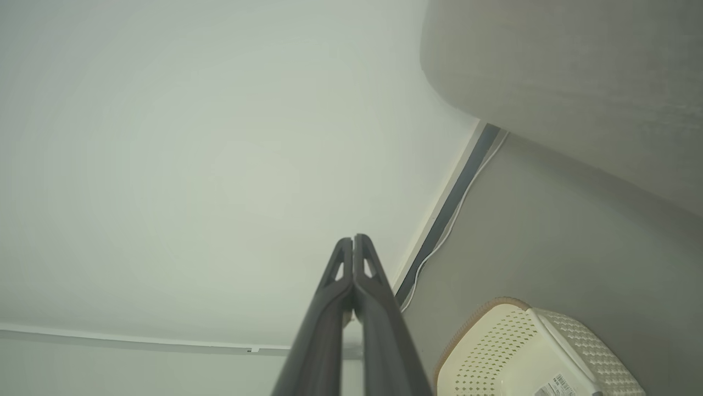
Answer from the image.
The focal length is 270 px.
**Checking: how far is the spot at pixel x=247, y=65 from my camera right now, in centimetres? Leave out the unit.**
54.0

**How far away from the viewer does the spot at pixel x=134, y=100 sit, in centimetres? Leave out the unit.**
53.2

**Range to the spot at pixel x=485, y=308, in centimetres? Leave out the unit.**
45.2

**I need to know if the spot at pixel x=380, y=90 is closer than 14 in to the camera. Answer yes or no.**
no

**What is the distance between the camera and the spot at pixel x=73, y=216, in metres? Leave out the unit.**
0.630

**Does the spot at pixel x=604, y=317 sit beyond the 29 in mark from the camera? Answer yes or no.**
no

